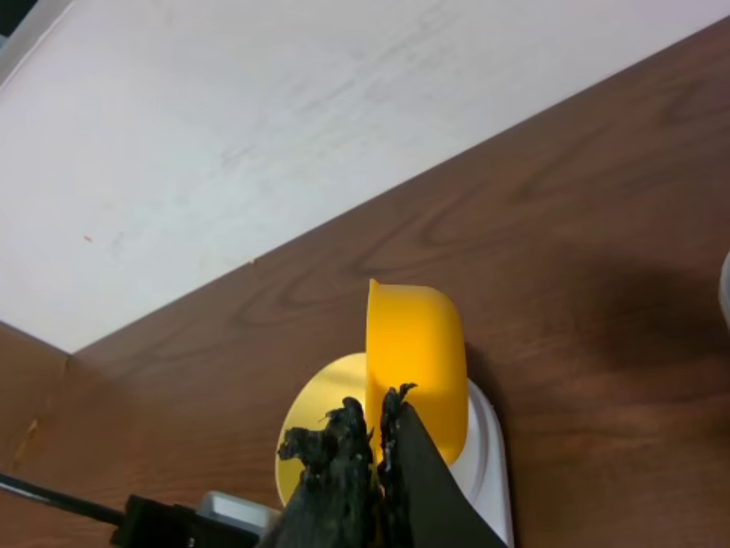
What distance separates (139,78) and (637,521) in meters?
0.567

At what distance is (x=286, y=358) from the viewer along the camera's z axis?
547 millimetres

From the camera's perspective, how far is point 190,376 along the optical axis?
2.126ft

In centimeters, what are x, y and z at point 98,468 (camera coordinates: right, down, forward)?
(-36.2, 26.3, 66.3)

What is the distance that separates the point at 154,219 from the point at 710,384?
63.0 centimetres

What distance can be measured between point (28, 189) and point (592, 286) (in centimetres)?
67.7

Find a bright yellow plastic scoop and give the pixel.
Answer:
[415, 358]

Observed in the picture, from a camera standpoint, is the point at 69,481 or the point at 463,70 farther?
the point at 69,481

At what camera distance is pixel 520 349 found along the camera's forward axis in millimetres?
378

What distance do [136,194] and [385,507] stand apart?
0.653m

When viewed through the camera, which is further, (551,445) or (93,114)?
(93,114)

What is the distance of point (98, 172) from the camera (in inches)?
23.95

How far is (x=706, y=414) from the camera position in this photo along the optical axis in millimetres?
284

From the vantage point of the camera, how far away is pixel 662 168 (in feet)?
1.289

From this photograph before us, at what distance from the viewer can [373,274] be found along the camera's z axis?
0.534 meters

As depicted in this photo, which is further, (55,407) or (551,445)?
(55,407)

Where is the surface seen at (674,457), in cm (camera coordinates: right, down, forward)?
(17.7, 10.5, 28.1)

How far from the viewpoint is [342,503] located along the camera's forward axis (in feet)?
0.218
